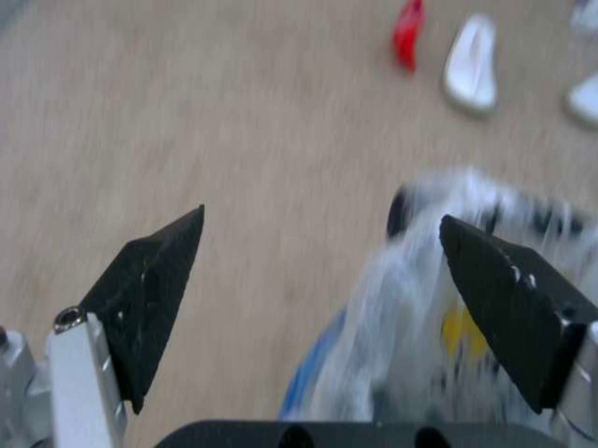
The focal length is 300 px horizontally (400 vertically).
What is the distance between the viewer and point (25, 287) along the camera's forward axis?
1.306 feet

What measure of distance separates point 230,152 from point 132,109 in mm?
190

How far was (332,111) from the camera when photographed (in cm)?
57.5

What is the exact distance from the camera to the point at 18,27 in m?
0.597

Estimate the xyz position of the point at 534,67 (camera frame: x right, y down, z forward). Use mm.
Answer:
(535, -273, 684)

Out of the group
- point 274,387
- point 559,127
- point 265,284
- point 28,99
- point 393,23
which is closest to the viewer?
point 274,387

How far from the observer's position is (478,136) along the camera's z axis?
579mm

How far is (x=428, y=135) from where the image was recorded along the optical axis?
1.867 ft

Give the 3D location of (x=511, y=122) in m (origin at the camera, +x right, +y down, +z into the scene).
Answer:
(0.425, -0.157, 0.602)

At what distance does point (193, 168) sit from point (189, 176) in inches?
0.48

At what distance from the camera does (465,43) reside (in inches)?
25.92

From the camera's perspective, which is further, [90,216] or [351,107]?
[351,107]

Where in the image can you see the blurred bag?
(398,311)

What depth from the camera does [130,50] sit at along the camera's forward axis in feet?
1.945

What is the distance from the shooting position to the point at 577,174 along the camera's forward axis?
0.560 meters

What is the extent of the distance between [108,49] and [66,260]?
1.142 ft

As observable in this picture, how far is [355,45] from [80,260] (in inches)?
23.39

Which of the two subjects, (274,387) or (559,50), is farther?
(559,50)
